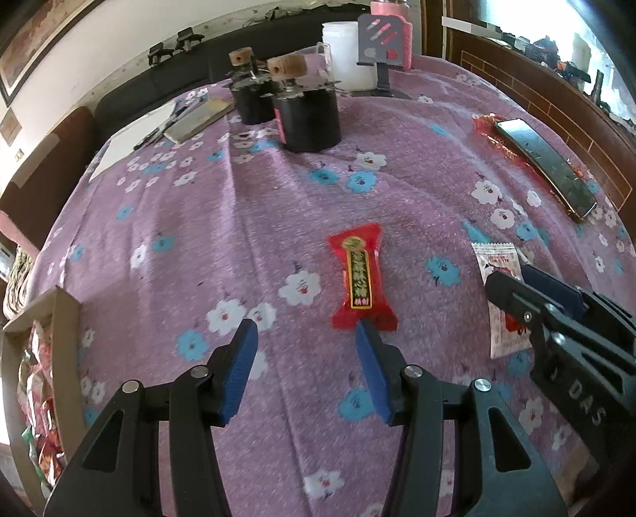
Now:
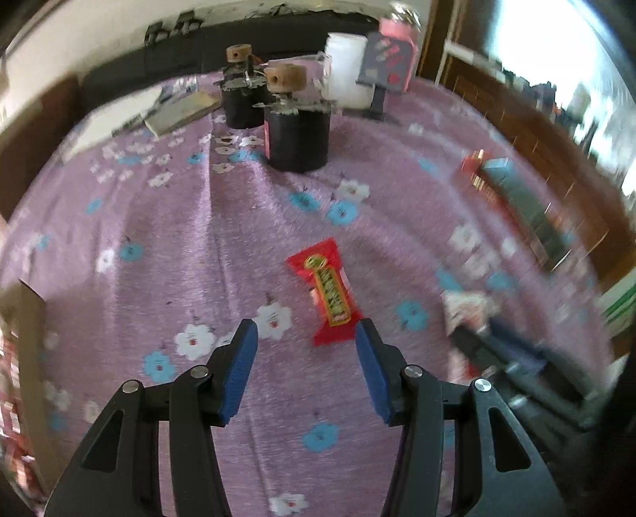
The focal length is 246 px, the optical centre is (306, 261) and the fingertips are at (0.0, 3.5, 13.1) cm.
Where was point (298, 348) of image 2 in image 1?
[328, 313]
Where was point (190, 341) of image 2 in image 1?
[222, 317]
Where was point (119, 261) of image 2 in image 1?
[151, 253]
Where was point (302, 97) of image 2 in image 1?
[306, 83]
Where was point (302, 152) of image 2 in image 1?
[315, 132]
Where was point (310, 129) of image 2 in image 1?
[318, 110]
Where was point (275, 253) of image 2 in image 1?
[300, 225]
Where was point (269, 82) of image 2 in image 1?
[272, 73]
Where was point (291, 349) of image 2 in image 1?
[322, 314]
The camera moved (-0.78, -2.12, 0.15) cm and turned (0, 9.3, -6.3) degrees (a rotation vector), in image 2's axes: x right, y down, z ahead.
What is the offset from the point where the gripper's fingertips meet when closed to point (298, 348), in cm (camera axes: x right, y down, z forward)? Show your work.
Match in image 1: (328, 313)
Lens distortion: too large to triangulate
Depth by eye ≈ 13.3 cm
Right of the camera ≈ -0.5 cm
Down from the camera ≈ 4.9 cm
From the fingertips = (right, down, depth) - fingertips = (-0.5, 4.9, 13.3) - (0.0, 3.5, 13.1) = (-0.5, 1.4, 0.2) cm
Between the fingers? maybe
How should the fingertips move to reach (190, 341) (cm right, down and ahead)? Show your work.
Match in image 1: (222, 317)
Lens distortion: too large to triangulate
Depth by eye ≈ 13.0 cm
Right of the camera ≈ -6.9 cm
Down from the camera ≈ 4.8 cm
From the fingertips = (right, down, depth) - fingertips = (-6.9, 4.8, 13.0) - (0.0, 3.5, 13.1) = (-6.9, 1.3, -0.1) cm
Between the fingers? no
